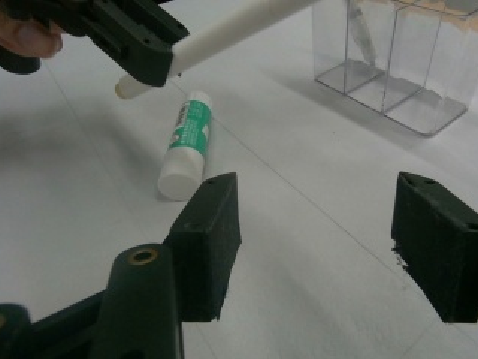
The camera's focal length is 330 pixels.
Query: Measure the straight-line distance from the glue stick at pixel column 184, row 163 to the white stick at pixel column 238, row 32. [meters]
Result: ~0.095 meters
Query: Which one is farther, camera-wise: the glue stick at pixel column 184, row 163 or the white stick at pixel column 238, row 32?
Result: the glue stick
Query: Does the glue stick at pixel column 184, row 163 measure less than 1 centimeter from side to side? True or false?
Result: false
